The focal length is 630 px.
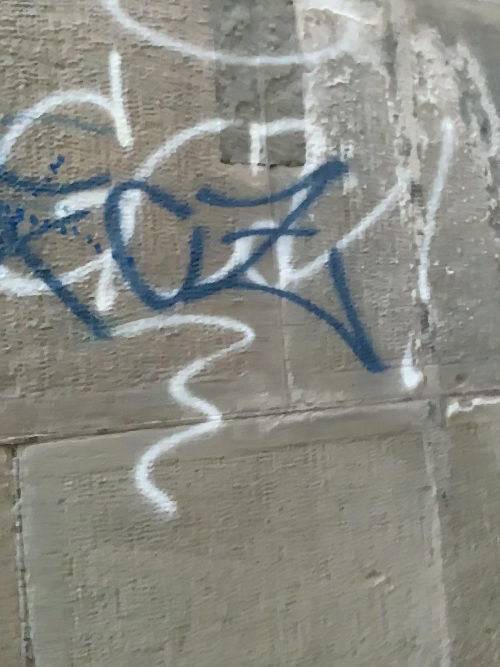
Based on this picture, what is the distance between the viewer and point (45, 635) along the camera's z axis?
3.41 feet

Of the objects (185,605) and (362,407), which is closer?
(185,605)

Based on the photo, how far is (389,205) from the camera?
134 cm

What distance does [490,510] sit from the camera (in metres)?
1.36

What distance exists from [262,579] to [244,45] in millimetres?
1035

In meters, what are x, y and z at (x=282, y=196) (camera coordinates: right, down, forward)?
(0.07, -0.27, 1.25)

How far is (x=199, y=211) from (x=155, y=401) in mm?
365

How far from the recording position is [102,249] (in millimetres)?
1118

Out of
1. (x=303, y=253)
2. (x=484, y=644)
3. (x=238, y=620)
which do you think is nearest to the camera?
(x=238, y=620)

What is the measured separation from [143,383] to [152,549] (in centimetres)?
29

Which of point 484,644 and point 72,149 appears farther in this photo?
point 484,644

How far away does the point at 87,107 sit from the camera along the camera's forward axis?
44.4 inches

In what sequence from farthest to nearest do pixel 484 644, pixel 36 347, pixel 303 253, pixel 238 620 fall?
pixel 484 644 > pixel 303 253 > pixel 238 620 > pixel 36 347

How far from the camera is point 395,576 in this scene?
1.28 meters

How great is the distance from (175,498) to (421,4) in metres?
1.19

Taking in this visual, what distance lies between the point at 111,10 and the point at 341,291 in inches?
27.2

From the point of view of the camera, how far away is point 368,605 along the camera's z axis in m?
1.26

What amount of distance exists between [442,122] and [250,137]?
467mm

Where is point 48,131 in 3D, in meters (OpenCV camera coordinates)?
(-0.36, -0.36, 1.10)

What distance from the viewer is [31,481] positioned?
105 cm

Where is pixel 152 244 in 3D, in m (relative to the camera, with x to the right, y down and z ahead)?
(-0.18, -0.16, 1.15)

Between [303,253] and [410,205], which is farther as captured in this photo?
[410,205]

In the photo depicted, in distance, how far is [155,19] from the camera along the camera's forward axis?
3.89 ft
